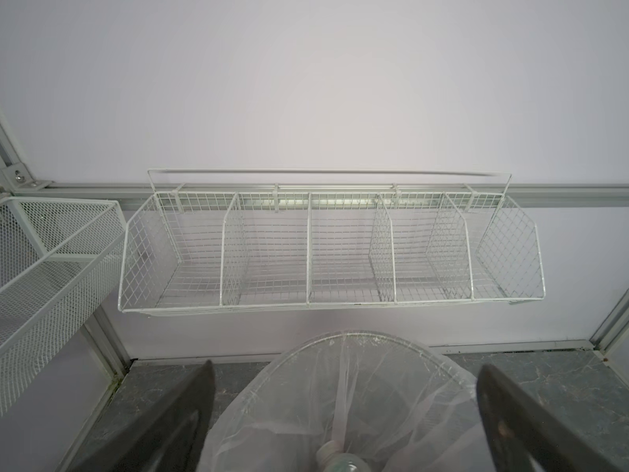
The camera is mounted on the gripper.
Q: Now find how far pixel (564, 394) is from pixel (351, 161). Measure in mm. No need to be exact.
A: around 661 millimeters
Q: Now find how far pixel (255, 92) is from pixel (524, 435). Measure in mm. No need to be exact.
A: around 410 millimeters
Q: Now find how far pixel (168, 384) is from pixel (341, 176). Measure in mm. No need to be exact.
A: around 545 millimeters
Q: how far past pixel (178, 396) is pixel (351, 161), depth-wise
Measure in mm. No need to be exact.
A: around 336 millimeters
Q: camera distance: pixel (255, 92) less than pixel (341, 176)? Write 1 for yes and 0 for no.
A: 1
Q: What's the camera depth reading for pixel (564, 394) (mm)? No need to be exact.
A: around 533 millimeters
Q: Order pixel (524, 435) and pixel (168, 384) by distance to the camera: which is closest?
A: pixel (524, 435)
